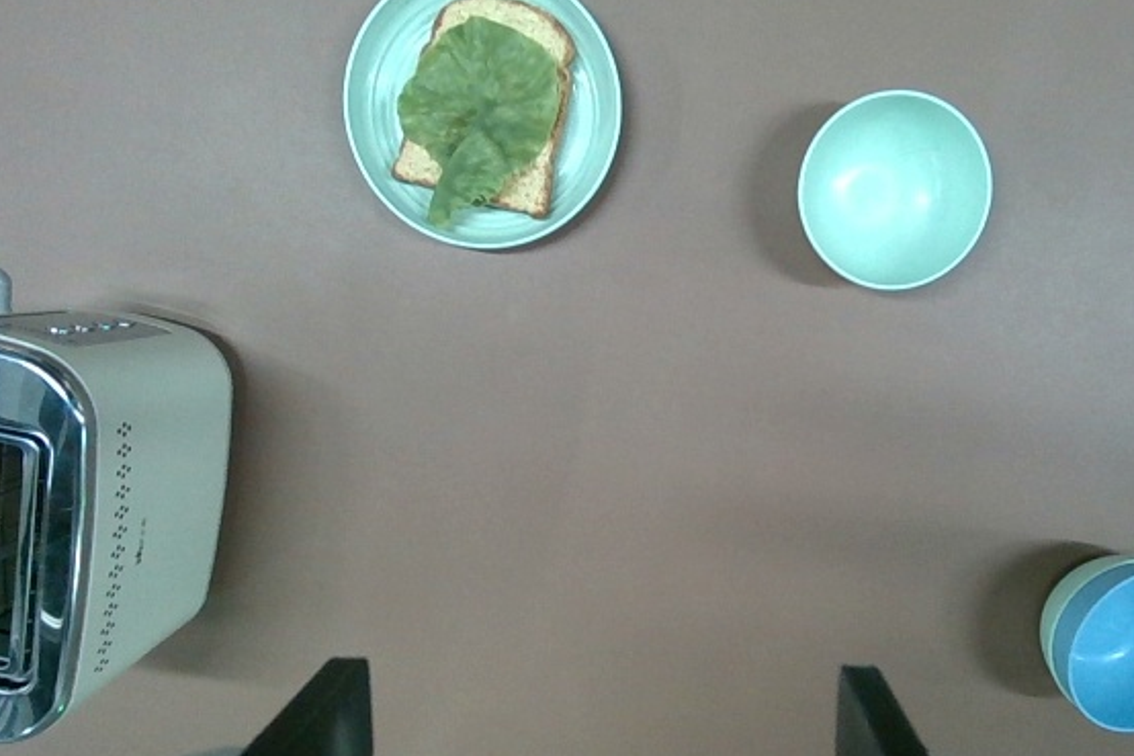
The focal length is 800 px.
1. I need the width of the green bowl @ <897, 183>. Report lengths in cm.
Maybe 13.5 centimeters.
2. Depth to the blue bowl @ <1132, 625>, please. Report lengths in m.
Roughly 0.637 meters from the viewpoint.
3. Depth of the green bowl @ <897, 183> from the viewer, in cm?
The green bowl @ <897, 183> sits about 58.7 centimeters away.
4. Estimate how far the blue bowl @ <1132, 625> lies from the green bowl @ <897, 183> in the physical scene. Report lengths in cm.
Around 40.4 centimeters.
